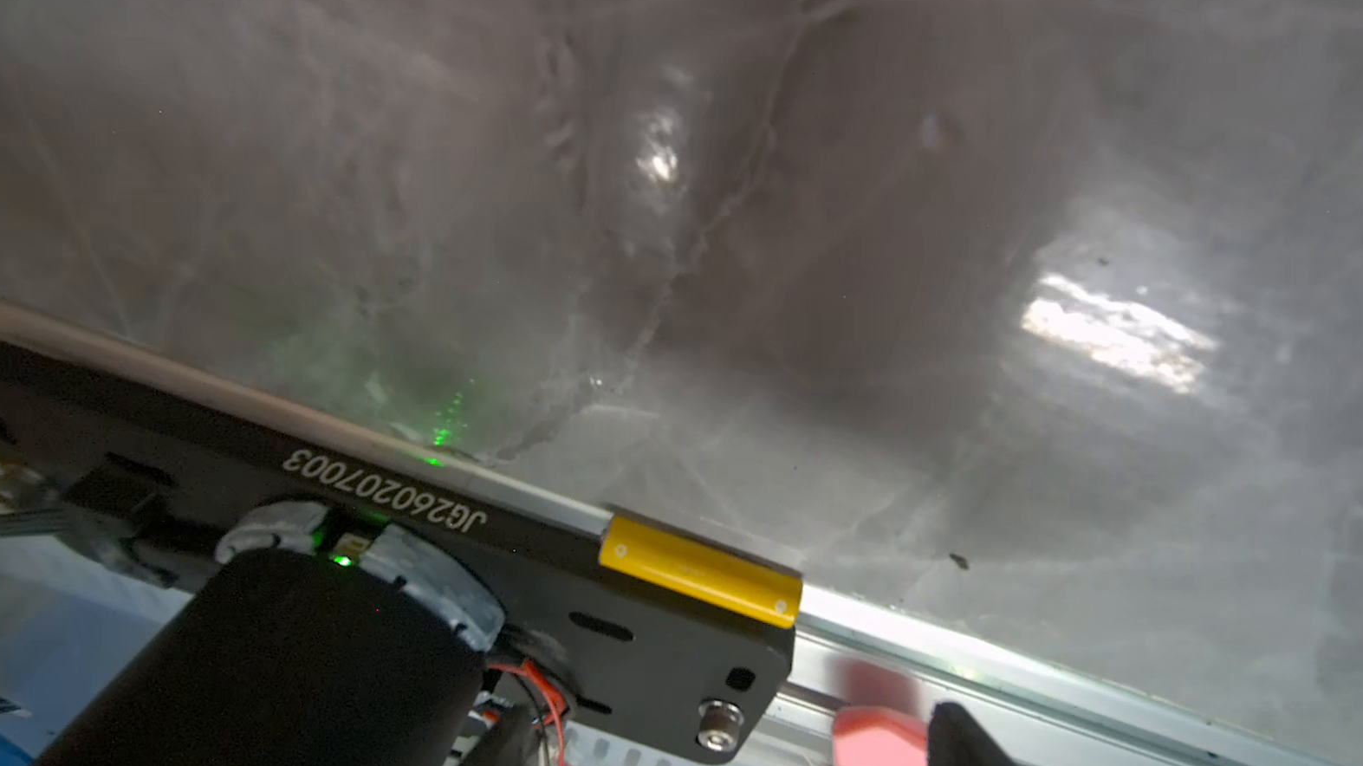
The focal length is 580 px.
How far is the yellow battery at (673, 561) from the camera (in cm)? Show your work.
True span: about 4.3 cm
Endpoints: (605, 537), (798, 605)
Apparent span = sqrt((798 - 605)^2 + (605 - 537)^2) = 205 px
Depth = focal length * true span / apparent span = 580 * 4.3 / 205 = 12.2 cm
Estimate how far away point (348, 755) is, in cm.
10.7
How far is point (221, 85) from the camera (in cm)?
8.4
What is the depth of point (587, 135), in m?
0.078
